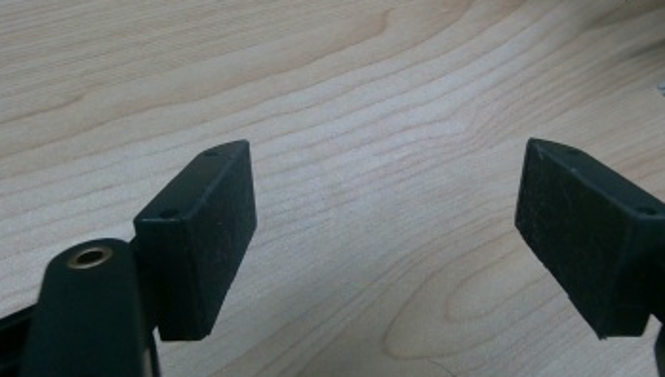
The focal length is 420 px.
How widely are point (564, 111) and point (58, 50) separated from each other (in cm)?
20.8

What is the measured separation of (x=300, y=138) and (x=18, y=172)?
93mm

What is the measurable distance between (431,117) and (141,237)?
0.119 m

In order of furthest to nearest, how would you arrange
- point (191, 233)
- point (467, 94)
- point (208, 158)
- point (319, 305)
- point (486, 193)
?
point (467, 94)
point (486, 193)
point (319, 305)
point (208, 158)
point (191, 233)

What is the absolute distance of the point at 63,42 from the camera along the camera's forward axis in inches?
6.79

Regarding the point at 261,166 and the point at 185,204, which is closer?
the point at 185,204

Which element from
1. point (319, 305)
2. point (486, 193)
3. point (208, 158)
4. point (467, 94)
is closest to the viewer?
point (208, 158)

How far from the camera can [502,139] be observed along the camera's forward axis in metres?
0.156

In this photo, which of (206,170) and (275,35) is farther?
(275,35)

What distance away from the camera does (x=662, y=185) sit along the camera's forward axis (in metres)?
0.149

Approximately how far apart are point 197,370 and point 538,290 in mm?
103

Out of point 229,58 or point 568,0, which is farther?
point 568,0

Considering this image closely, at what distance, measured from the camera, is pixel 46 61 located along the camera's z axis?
0.549 feet

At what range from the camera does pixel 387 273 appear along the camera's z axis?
0.129 meters

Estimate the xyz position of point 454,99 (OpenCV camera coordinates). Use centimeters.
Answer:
(5.0, -3.6, 16.6)

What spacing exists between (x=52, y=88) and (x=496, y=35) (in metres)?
0.187

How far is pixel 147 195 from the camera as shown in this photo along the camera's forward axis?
14.0 centimetres

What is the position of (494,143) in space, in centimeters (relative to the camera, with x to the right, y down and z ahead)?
(6.3, -1.7, 15.5)

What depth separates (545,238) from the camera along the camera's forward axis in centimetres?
8.8

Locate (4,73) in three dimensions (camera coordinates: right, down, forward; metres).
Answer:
(-0.124, -0.044, 0.163)

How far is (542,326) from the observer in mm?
122

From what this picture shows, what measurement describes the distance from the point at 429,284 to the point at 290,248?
45mm

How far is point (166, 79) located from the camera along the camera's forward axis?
0.165 metres
